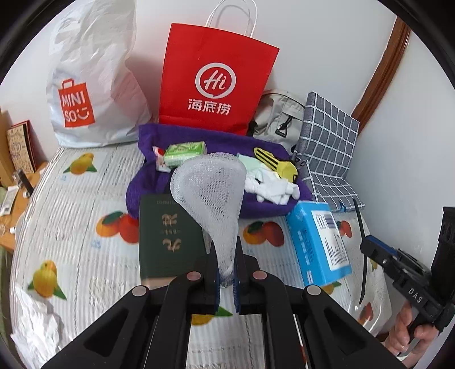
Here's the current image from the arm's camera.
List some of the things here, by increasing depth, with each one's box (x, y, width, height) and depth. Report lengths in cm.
dark green book: [139, 194, 67, 94]; 18.7 cm
blue box: [286, 201, 66, 85]; 24.0 cm
purple fabric basket: [126, 123, 186, 96]; 27.0 cm
green tissue pack: [163, 141, 44, 27]; 29.5 cm
red paper bag: [159, 24, 120, 111]; 30.3 cm
yellow black object: [253, 147, 45, 36]; 33.0 cm
white glove: [245, 168, 55, 37]; 33.5 cm

